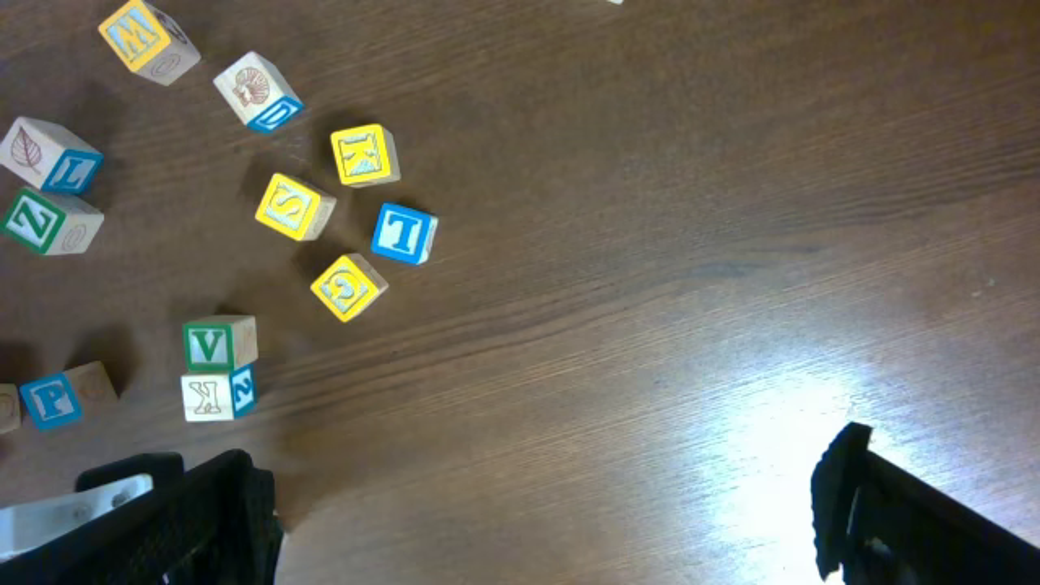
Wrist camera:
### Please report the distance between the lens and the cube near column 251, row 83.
11.9 in

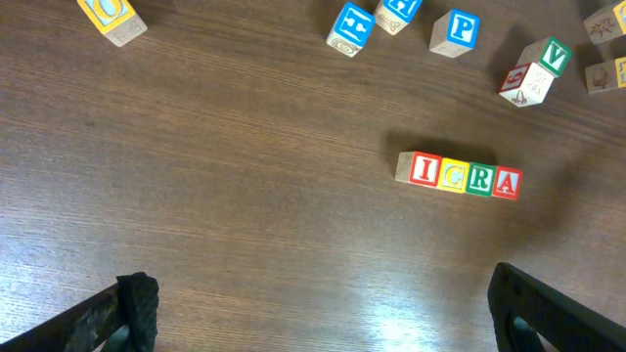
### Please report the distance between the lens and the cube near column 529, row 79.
12.3 in

